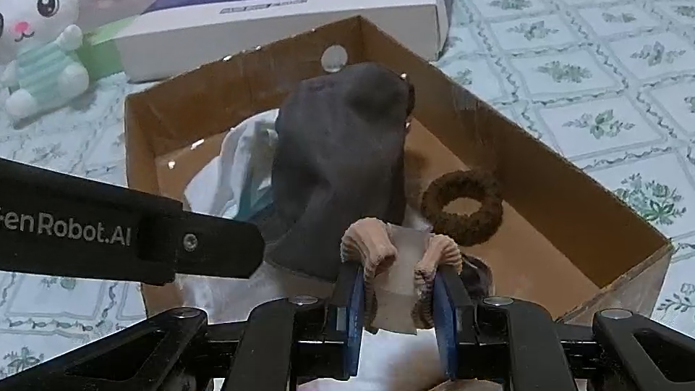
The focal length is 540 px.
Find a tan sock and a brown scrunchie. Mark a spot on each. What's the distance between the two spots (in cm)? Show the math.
Tan sock: pixel (400, 255), depth ≈ 14.0 cm
Brown scrunchie: pixel (463, 205), depth ≈ 33.9 cm
Offset in the image plane ≈ 4.1 cm
Depth offset = 33.9 − 14.0 = 19.9 cm
Distance = √(offset in the image plane² + depth offset²) = √(4.1² + 19.9²) = 20.3 cm
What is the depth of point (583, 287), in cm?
27.5
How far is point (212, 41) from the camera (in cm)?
52.3
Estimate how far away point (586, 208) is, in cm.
26.3
